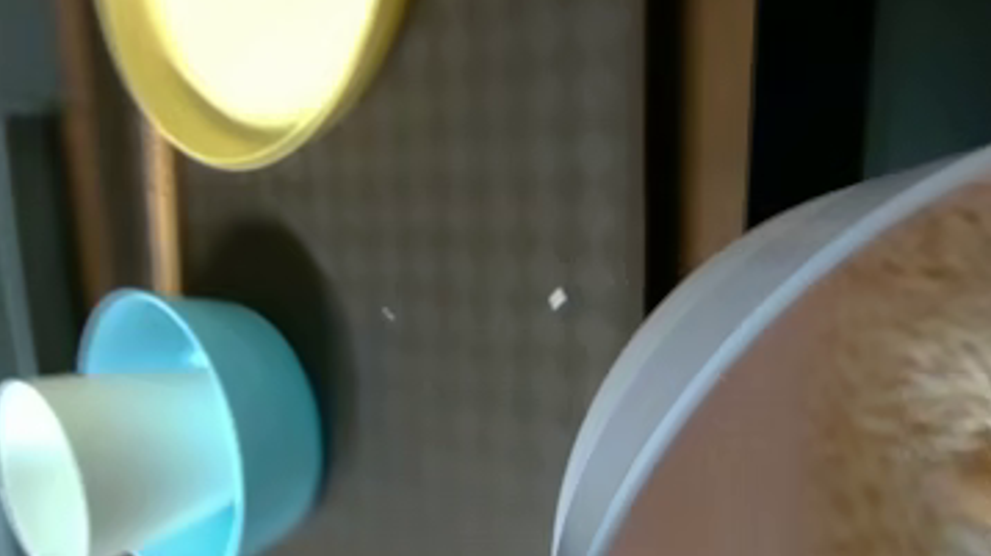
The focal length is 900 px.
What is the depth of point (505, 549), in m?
0.30
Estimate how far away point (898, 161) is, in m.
0.20
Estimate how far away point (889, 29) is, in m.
0.20
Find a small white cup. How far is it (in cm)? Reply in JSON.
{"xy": [114, 460], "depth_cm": 31.5}
